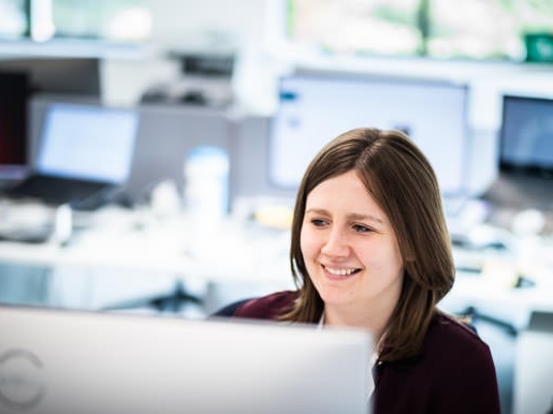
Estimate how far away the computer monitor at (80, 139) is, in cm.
343.2
